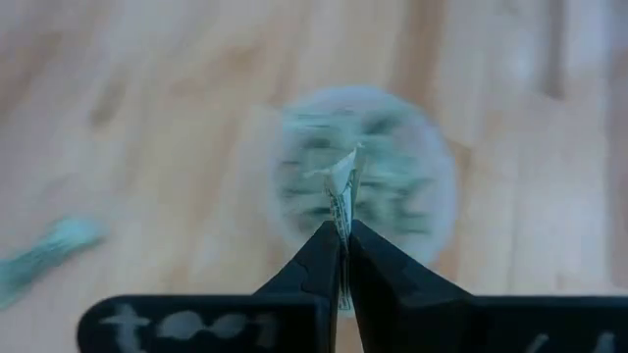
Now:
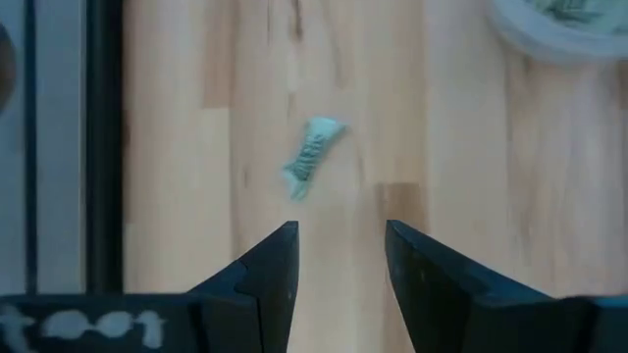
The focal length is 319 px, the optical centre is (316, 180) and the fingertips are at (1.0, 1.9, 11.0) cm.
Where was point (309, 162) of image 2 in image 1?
[37, 265]
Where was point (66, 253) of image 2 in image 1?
out of view
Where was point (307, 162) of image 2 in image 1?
[34, 265]
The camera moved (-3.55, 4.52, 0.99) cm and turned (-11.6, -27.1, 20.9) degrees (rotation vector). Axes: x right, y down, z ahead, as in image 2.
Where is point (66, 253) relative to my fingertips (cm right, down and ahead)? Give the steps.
In image 1: out of view, so can't triangulate
Depth ≈ 23.9 cm
Right of the camera ≈ -19.0 cm
Down from the camera ≈ 5.6 cm
From the fingertips = (right, down, depth) − fingertips = (-19.0, 5.6, 23.9) − (1.0, 1.9, 11.0) = (-20.0, 3.7, 12.9) cm
Would closing now pinch that exact spot? no
